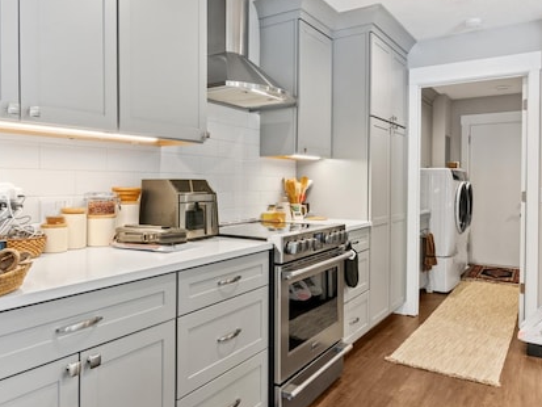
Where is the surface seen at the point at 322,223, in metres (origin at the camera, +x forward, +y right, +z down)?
(3.03, 0.34, 0.13)

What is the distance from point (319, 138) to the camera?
3.41 metres

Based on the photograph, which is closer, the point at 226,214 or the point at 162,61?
the point at 162,61

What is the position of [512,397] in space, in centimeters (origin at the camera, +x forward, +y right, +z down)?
(271, 139, 111)

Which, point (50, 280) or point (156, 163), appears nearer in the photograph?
point (50, 280)

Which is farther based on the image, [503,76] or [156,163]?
[503,76]

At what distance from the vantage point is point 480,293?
5.07 metres

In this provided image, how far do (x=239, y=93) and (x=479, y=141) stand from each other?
5003mm

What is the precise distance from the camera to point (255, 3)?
123 inches

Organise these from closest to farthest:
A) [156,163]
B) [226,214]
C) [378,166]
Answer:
1. [156,163]
2. [226,214]
3. [378,166]

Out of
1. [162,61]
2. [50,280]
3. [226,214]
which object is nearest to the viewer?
[50,280]

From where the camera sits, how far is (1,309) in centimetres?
112

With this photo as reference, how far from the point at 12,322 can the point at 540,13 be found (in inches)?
156

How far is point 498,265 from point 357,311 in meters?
4.14

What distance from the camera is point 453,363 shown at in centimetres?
314

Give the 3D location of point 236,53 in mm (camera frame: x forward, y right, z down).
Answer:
(2756, -216, -939)

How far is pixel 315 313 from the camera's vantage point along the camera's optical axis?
8.51 feet

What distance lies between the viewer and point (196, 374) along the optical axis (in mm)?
1788

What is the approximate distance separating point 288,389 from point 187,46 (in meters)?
1.76

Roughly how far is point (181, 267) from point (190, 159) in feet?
3.74

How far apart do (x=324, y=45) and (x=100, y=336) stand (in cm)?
278

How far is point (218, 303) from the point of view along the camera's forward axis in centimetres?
189

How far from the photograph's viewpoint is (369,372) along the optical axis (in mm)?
2985
